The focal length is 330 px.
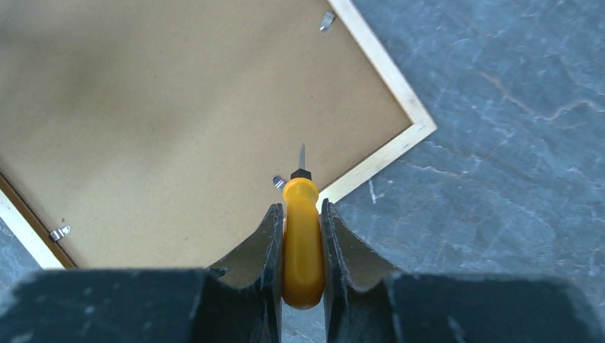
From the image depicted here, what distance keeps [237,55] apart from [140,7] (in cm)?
8.9

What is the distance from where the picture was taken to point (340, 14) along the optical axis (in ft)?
0.911

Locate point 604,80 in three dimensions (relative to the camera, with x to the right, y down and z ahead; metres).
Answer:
(0.275, -0.083, 0.292)

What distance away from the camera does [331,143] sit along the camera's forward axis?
0.285m

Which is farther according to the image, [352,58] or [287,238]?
[352,58]

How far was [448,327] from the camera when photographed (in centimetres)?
3.0

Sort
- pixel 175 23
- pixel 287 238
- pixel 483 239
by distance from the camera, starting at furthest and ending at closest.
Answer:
pixel 483 239 → pixel 175 23 → pixel 287 238

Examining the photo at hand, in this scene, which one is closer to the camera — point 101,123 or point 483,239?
point 101,123

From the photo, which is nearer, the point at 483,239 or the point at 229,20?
the point at 229,20

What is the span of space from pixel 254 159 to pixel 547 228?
27.8 centimetres

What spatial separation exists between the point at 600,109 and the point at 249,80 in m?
0.319

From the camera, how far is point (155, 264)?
0.288 m

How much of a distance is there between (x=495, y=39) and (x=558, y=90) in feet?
0.244

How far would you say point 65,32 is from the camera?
0.273m

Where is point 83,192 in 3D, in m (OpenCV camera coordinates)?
(-0.188, 0.018, 0.283)

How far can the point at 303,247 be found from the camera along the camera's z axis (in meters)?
0.093

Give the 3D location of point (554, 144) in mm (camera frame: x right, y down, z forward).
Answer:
(231, -24, 294)

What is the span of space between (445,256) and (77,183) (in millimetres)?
331

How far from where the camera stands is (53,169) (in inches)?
11.06

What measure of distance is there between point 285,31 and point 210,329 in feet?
0.925

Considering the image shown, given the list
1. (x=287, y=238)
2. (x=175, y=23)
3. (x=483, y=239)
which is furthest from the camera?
(x=483, y=239)

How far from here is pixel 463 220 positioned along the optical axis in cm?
29.7

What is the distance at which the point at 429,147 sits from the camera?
293mm
